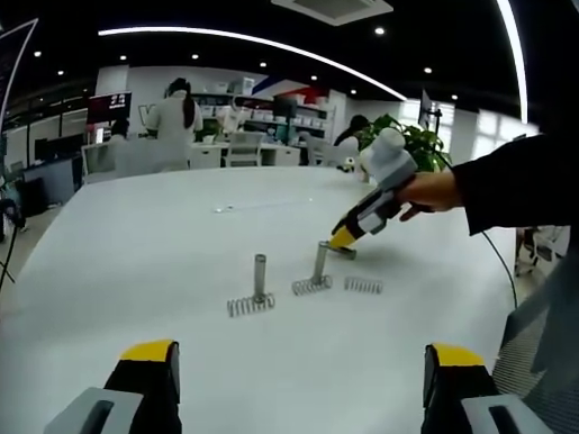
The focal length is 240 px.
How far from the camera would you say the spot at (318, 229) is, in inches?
Maybe 19.3 in.

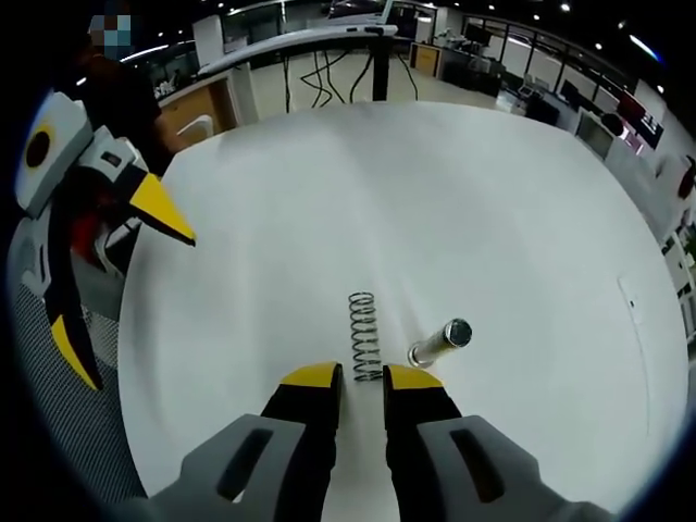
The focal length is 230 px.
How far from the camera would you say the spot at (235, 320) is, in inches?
Maybe 5.5 in.

